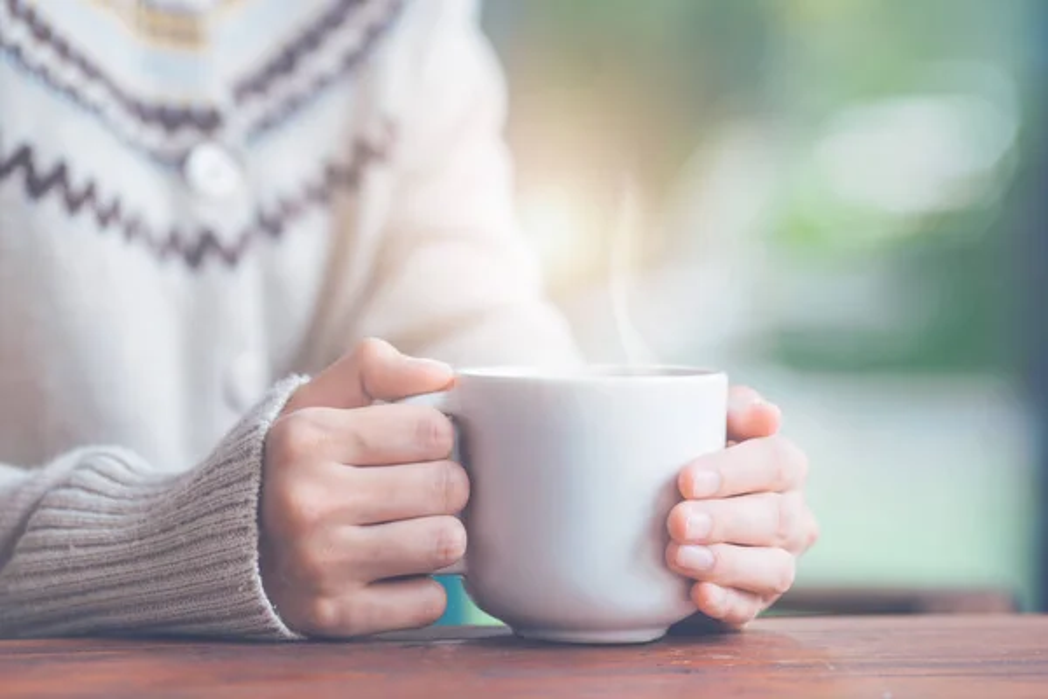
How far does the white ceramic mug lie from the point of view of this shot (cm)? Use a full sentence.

The range from the camera to the white ceramic mug is 60.7 cm.

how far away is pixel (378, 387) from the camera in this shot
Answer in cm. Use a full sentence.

Pixel (378, 387) lies at roughly 64.4 cm from the camera.

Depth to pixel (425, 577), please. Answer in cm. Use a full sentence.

As far as I can tell, pixel (425, 577) is 64.8 cm from the camera.

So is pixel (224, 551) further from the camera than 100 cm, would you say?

No.

